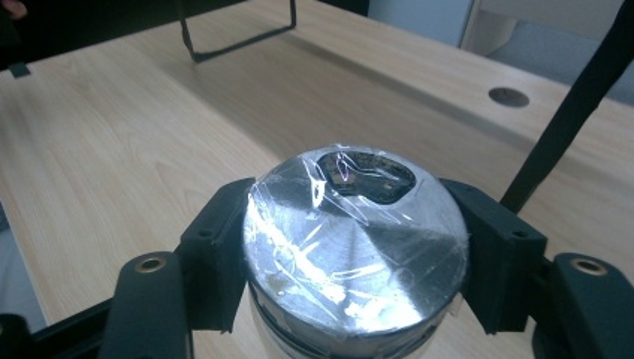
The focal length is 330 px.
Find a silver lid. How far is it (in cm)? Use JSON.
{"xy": [358, 238], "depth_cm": 8.4}
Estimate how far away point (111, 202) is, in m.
0.320
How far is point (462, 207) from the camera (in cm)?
9.4
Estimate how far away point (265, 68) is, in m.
0.525
